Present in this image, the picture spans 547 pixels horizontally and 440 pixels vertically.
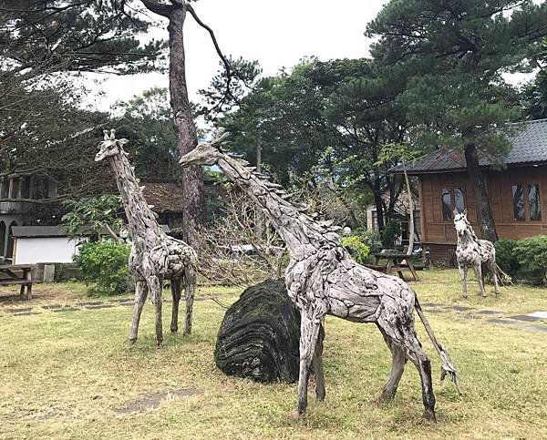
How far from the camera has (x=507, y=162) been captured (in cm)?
1512

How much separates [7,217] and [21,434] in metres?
20.9

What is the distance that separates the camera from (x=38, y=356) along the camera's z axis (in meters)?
5.67

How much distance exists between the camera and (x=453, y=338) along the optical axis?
6.36 m

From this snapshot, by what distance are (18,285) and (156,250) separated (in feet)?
33.7

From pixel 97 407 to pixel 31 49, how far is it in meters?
13.3

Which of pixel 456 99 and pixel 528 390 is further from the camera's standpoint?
pixel 456 99

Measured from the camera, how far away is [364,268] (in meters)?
3.92

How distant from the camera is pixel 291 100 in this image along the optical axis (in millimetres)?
22969

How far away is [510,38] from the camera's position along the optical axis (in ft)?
45.9

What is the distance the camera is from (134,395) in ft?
14.0

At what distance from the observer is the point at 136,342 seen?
6.18 m

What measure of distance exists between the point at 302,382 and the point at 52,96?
13029 millimetres

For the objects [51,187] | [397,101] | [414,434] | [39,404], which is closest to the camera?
[414,434]

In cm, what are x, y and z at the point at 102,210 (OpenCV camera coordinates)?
(-605, -32, 1545)

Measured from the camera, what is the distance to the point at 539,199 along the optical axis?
15133 millimetres

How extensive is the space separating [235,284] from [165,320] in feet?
4.72

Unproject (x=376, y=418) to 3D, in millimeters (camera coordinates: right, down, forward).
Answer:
(841, 1630, 3584)

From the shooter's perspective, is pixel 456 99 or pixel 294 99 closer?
pixel 456 99

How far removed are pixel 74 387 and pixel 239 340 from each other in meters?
1.75

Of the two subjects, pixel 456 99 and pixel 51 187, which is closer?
pixel 456 99

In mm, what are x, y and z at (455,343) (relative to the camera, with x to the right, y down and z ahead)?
(2516, 1715, 6043)

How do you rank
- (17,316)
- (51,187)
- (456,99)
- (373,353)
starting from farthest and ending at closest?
(51,187) > (456,99) > (17,316) > (373,353)
